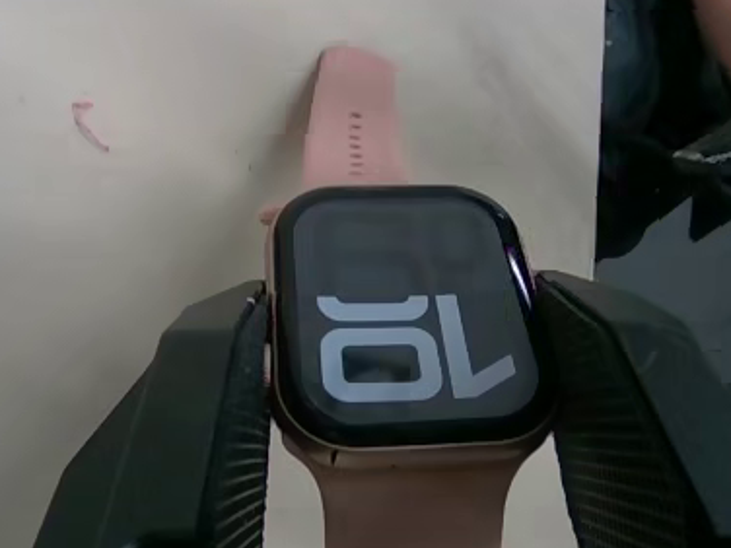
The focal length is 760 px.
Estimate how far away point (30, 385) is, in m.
0.123
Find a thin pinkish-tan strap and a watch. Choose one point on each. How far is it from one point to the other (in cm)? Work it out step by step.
Thin pinkish-tan strap: at (411, 533), depth ≈ 8.8 cm
Watch: at (411, 372), depth ≈ 8.7 cm
Offset in the image plane ≈ 1.9 cm
Depth offset = 8.8 - 8.7 = 0.1 cm
Distance = sqrt(offset in the image plane^2 + depth offset^2) = sqrt(1.9^2 + 0.1^2) = 1.9 cm
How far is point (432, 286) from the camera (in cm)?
9.5
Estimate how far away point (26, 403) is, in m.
0.122
